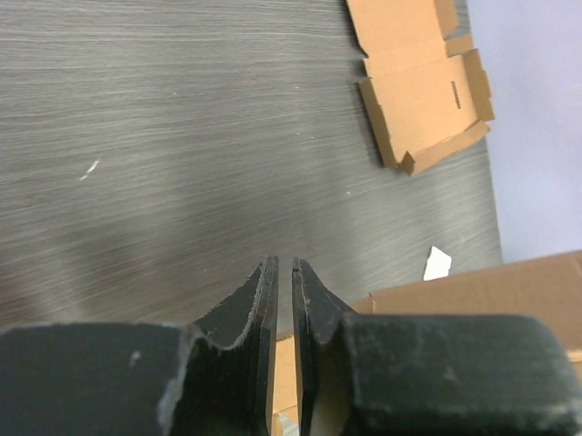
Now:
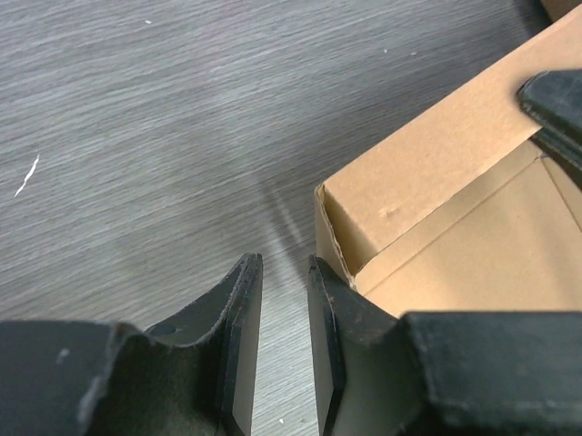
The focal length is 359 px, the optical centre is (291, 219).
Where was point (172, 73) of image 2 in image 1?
[184, 124]
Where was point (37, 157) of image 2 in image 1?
[98, 159]
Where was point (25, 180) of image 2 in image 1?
[88, 172]
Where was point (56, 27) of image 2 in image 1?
[121, 86]
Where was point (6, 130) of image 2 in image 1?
[81, 140]
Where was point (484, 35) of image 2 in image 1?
[347, 134]
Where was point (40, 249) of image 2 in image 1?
[90, 216]
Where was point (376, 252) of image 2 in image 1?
moved
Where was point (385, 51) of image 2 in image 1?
[297, 133]
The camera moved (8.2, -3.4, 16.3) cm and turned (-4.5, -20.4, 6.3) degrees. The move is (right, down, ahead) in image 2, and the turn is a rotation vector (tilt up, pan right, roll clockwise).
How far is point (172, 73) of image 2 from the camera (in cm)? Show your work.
Same point in image 1: (184, 124)
Lens distortion: small
With the camera's turn undone = (184, 124) rotated by (4.5, 20.4, -6.3) degrees = (303, 103)
Parallax in x = 303 − 172 = 131 px
Pixels from centre = 303 − 291 = 12 px
Depth = (focal length × move right − pixels from centre × move ahead) / parallax = (359 × 8.2 − 12 × 16.3) / 131 = (2943.8 − 195.6) / 131 = 2748.2 / 131 = 21.0 cm
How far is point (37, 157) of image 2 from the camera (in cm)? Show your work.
Same point in image 1: (98, 159)
Lens distortion: small
With the camera's turn undone = (98, 159) rotated by (4.5, 20.4, -6.3) degrees = (234, 151)
Parallax in x = 234 − 37 = 197 px
Pixels from centre = 234 − 291 = -57 px
Depth = (focal length × move right − pixels from centre × move ahead) / parallax = (359 × 8.2 − (-57) × 16.3) / 197 = (2943.8 − (-929.1)) / 197 = 3872.9 / 197 = 19.7 cm
